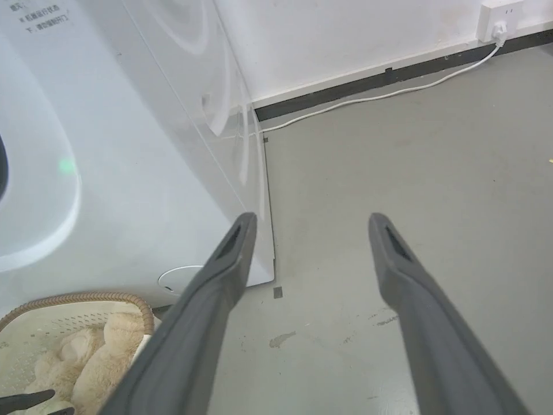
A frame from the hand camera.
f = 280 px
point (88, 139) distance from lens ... 25 cm
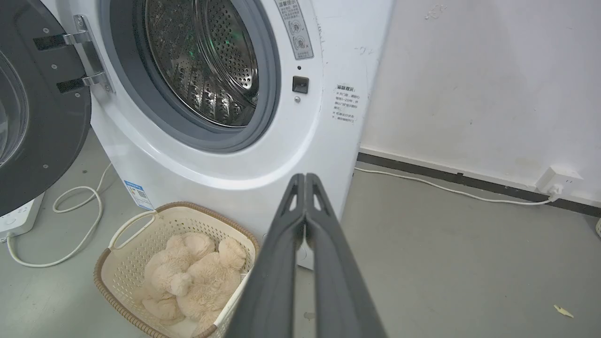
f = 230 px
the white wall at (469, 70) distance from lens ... 67 cm
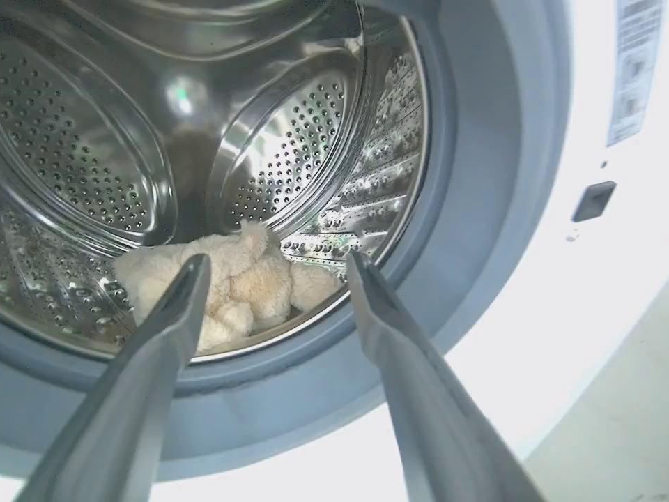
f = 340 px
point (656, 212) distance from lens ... 21 cm
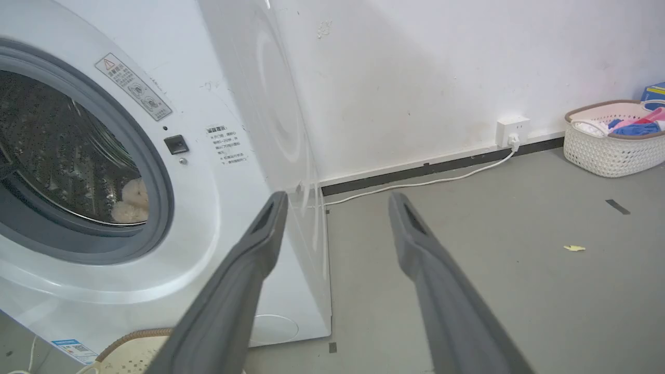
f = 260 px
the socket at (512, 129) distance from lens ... 84 cm
